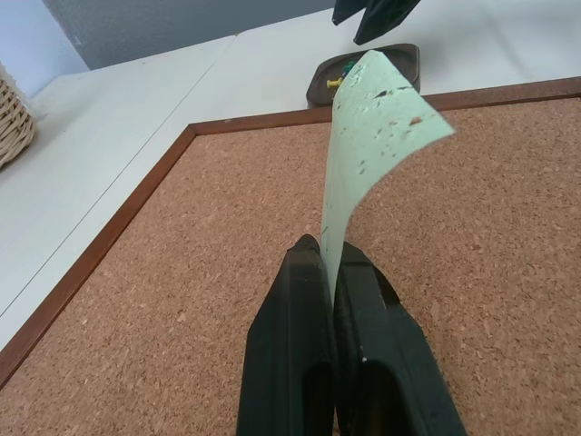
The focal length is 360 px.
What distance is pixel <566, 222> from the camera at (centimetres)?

Around 14.3cm.

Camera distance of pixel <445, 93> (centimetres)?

I'd say 23.2cm.

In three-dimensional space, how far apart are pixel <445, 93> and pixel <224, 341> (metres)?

Around 0.203m, point to point.

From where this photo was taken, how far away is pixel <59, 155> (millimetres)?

About 387mm.

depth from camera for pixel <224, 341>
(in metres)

0.152m from the camera.

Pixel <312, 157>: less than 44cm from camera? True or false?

true

